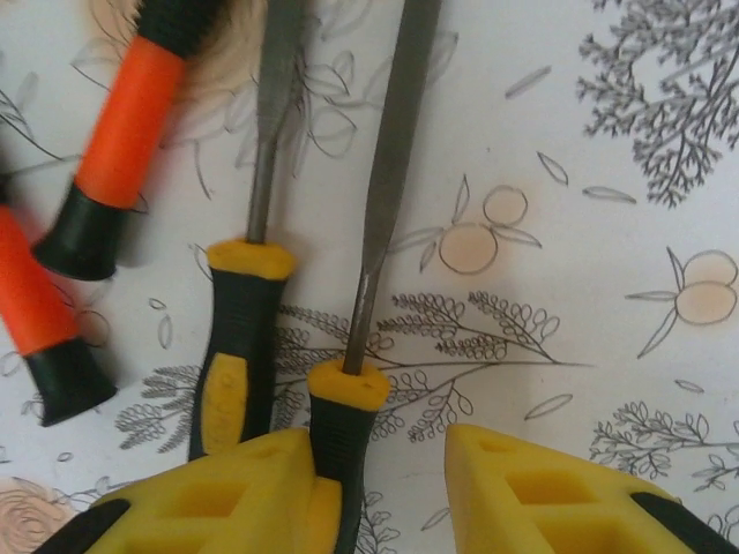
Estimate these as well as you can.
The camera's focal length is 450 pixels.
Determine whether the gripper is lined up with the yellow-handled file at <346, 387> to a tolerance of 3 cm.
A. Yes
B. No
A
